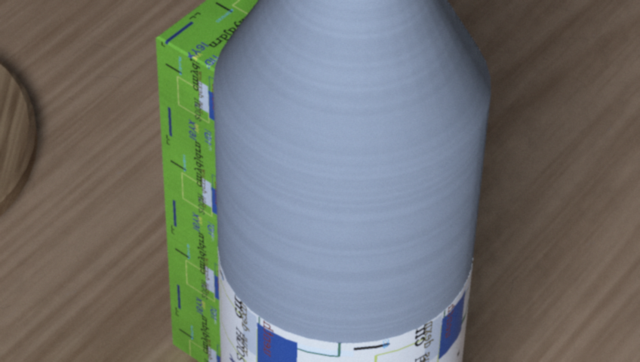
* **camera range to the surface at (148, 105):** 95.3 centimetres
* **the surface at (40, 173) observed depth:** 92.0 centimetres
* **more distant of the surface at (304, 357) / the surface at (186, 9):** the surface at (186, 9)
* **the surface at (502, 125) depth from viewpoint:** 94.8 centimetres
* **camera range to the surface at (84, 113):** 94.9 centimetres
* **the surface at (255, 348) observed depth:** 67.3 centimetres
